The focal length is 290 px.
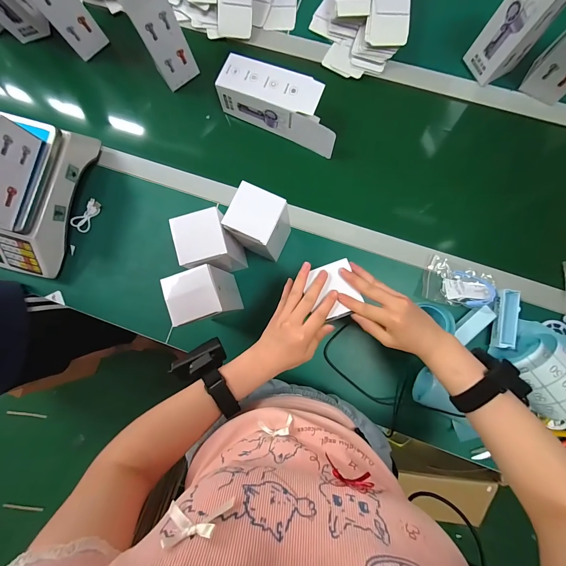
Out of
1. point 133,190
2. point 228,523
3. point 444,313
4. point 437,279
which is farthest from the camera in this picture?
point 133,190

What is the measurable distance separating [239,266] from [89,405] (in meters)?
1.516

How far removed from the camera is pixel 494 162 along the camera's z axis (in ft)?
2.710

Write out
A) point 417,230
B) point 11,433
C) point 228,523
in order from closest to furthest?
1. point 228,523
2. point 417,230
3. point 11,433

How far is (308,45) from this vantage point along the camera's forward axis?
0.607 m

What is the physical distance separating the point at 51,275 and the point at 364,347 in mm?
619

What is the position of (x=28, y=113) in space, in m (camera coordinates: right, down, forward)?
(-0.765, -0.509, 0.874)

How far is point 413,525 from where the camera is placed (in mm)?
202

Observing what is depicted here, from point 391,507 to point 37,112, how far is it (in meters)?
1.285

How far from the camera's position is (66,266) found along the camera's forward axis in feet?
1.977

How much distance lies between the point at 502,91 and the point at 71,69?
0.992 metres

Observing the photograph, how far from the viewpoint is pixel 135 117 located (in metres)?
0.881

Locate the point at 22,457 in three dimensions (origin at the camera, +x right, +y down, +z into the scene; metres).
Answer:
(-1.266, 0.850, 1.413)

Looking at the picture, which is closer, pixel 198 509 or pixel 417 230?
pixel 198 509

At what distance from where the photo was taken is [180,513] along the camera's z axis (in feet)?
0.632

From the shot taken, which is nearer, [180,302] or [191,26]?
[180,302]

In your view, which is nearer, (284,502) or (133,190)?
(284,502)

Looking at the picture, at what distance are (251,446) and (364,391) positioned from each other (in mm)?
286

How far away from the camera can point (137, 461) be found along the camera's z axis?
0.298m

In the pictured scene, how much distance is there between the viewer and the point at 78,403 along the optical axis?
4.880 ft

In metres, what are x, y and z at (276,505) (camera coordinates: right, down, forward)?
(-0.004, 0.153, 0.200)

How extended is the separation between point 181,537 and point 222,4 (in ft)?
2.701

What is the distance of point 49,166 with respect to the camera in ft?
1.666
